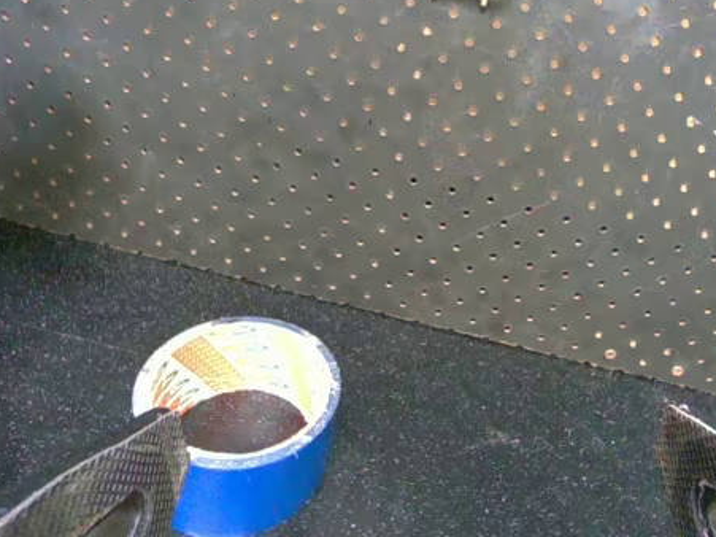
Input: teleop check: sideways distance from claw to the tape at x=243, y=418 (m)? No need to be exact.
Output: 0.10 m left
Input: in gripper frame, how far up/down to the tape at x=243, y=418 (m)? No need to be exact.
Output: 0.13 m down
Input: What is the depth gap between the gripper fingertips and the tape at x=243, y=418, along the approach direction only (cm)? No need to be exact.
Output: 13 cm
